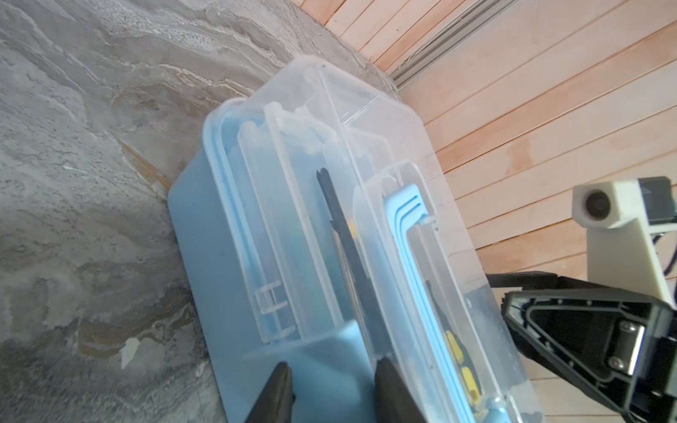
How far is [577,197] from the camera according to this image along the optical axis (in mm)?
224

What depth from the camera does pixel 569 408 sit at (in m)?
0.60

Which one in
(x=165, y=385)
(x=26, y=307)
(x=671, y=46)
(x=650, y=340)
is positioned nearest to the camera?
(x=26, y=307)

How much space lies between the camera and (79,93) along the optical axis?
0.16 m

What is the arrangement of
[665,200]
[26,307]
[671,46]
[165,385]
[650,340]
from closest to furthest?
[26,307] < [165,385] < [650,340] < [665,200] < [671,46]

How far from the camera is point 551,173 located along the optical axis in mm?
601

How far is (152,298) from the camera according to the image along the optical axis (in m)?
0.15

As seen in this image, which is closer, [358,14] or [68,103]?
[68,103]

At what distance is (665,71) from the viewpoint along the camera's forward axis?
1.667ft

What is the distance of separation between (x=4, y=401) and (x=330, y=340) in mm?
129

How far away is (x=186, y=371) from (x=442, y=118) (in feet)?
2.36

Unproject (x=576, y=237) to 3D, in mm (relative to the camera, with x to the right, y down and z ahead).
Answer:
(480, 50, 584)

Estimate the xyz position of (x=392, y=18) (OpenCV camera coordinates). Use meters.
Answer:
(0.109, -0.368, 0.586)

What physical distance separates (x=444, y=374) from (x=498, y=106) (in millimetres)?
682

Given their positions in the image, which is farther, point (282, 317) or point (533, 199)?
point (533, 199)

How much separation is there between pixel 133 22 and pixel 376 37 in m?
0.52

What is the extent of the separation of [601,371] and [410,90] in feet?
2.30

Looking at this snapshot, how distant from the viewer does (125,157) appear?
17.0 cm

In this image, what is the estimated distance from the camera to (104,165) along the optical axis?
159mm

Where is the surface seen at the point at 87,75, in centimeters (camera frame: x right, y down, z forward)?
(-15.2, -7.7, 17.0)

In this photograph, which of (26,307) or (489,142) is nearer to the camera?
(26,307)

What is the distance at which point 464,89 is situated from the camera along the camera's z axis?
26.95 inches

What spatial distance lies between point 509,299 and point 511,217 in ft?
1.77
